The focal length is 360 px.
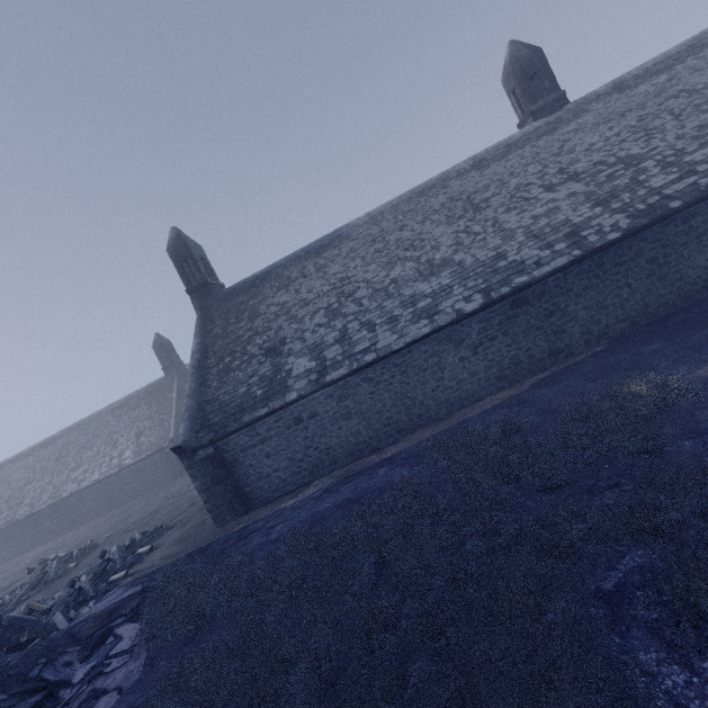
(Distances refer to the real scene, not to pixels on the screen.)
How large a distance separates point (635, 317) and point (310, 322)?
11153 millimetres

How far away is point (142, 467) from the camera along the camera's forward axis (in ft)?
99.4

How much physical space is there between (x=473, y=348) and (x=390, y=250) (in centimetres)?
598

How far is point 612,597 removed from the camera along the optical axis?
12.9 feet

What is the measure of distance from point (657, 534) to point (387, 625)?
3.49m

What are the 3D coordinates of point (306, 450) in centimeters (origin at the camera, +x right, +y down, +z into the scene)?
(-166, 339, 1260)

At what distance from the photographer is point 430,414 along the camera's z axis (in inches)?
481

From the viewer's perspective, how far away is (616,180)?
1281 centimetres

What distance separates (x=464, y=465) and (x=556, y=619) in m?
3.72

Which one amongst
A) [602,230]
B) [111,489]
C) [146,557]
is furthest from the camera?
[111,489]

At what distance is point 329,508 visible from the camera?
9727 millimetres

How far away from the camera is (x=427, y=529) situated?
5927mm

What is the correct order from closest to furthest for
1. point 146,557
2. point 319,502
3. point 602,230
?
point 319,502, point 602,230, point 146,557

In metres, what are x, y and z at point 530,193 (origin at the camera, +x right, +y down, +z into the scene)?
(6.96, -6.34, 14.26)

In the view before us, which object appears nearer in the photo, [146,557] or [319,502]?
[319,502]

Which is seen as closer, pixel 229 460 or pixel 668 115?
pixel 229 460

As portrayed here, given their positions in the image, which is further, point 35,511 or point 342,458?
point 35,511

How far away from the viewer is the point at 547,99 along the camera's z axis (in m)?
17.2

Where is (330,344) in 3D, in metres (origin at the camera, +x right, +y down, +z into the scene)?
(-0.88, -0.33, 13.26)

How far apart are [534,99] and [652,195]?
9.01 meters

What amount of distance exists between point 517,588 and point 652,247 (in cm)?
1210

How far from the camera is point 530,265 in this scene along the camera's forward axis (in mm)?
11927

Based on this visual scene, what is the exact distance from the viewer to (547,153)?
617 inches
